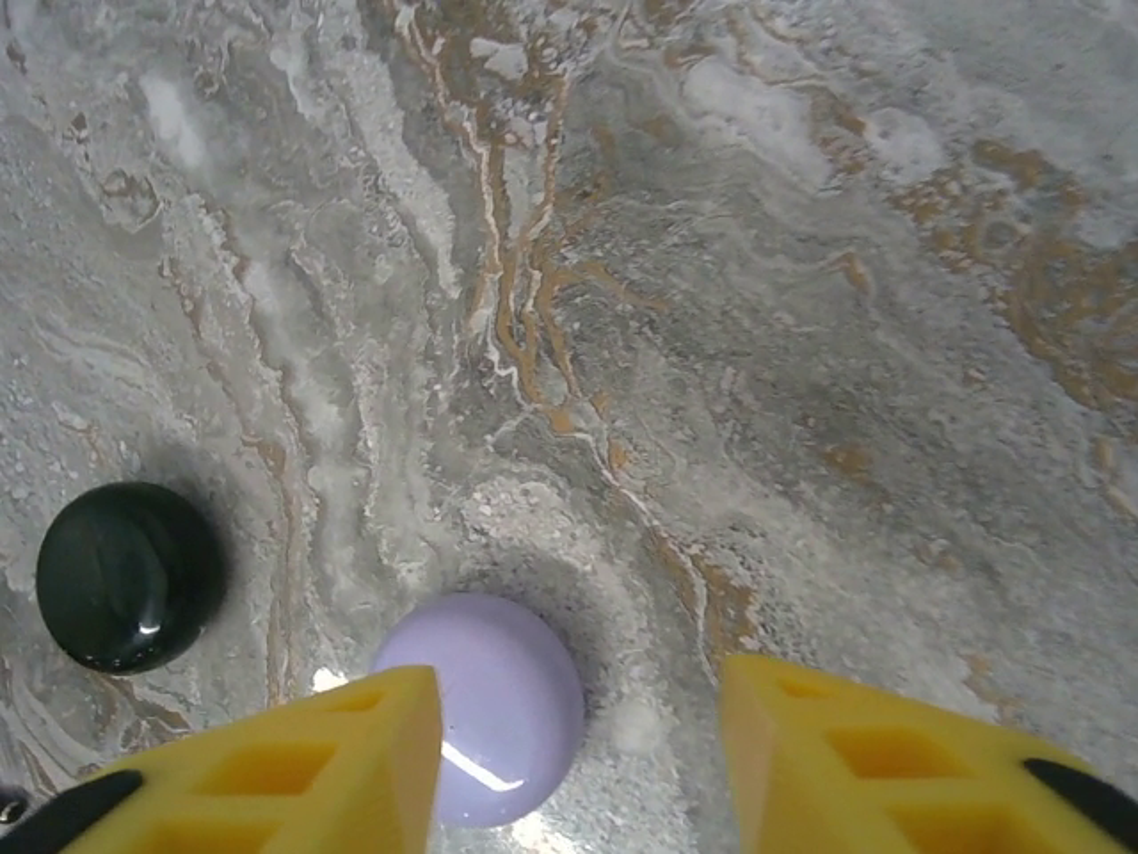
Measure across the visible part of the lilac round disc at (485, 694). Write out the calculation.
Physical size: about 4.9 cm
Edges: (440, 596), (536, 806)
Size in pixels = sqrt((536 - 440)^2 + (806 - 596)^2) = 231 px
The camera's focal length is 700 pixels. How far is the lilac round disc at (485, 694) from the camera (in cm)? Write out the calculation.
Distance = focal length * physical size / size in pixels = 700 * 4.9 / 231 = 14.8 cm
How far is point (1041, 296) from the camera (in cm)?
13.2
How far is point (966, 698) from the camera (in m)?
0.136
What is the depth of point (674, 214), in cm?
15.3
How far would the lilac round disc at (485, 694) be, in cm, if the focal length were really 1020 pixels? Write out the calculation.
Distance = focal length * physical size / size in pixels = 1020 * 4.9 / 231 = 21.6 cm
